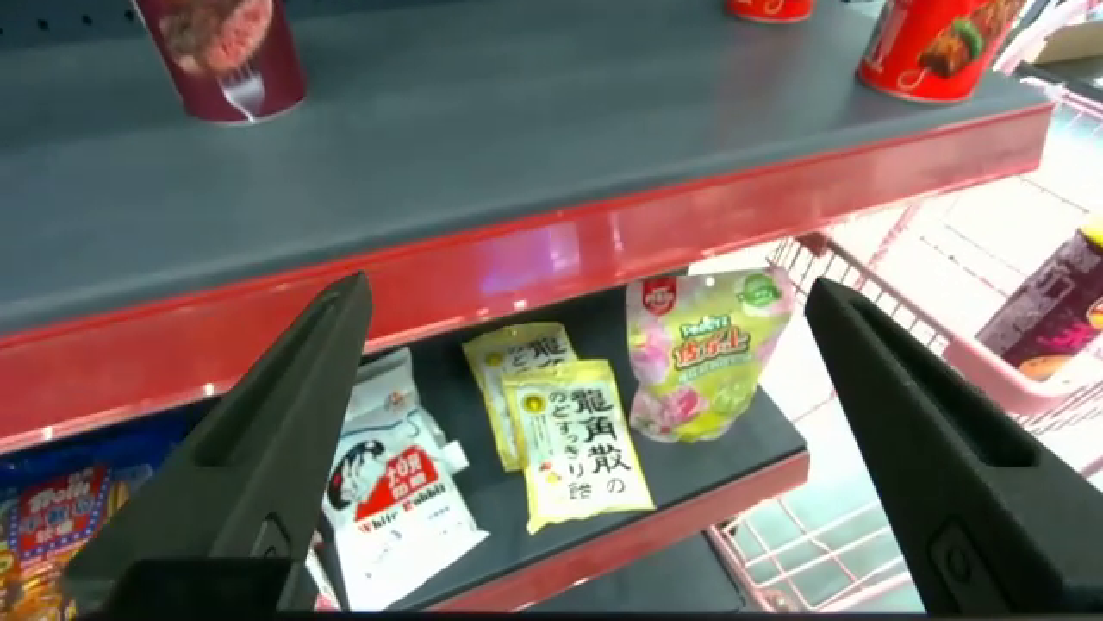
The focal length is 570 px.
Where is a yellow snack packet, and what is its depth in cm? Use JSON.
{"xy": [583, 475], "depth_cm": 58.0}
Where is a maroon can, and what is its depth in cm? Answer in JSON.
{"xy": [224, 43], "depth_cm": 27.0}
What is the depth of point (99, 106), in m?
0.32
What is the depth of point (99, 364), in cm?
20.5
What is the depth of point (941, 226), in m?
0.83
